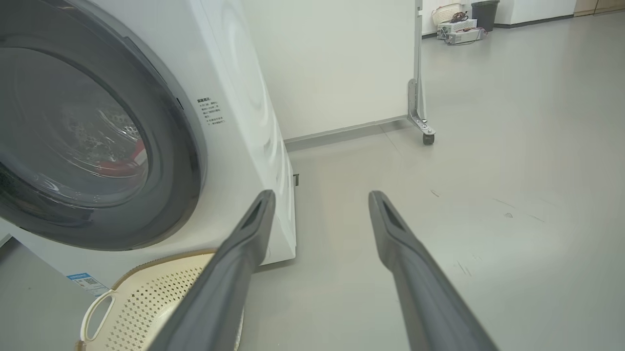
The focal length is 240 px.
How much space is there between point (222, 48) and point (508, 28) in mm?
3035

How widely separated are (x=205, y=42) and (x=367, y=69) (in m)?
0.721

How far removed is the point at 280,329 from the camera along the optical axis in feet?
1.611

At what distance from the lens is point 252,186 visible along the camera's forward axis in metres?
0.456

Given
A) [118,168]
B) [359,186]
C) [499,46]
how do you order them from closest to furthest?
[118,168], [359,186], [499,46]

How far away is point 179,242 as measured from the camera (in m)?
0.519

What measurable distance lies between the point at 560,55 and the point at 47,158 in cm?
245.2

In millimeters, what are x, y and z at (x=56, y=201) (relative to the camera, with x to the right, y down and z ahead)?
(-473, 51, 428)

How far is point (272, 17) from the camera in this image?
77.6 cm

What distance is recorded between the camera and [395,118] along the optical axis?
1043 mm

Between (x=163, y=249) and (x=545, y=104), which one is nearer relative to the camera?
(x=163, y=249)

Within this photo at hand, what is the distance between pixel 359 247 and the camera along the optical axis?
0.619 meters

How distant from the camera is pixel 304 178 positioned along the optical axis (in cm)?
92.3

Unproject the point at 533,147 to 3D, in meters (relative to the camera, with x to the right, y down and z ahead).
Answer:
(0.769, -0.093, 0.804)

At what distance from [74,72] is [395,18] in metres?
0.872

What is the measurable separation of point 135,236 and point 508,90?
162.4 cm

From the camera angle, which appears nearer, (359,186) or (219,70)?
(219,70)

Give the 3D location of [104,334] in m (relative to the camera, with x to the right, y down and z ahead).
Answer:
(-0.392, 0.306, 0.436)

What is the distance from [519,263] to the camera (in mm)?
505

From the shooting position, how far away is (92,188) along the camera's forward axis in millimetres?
465

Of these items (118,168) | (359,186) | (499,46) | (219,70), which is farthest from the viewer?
(499,46)

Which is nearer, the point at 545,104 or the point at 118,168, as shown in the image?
the point at 118,168

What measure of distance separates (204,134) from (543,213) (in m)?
0.809
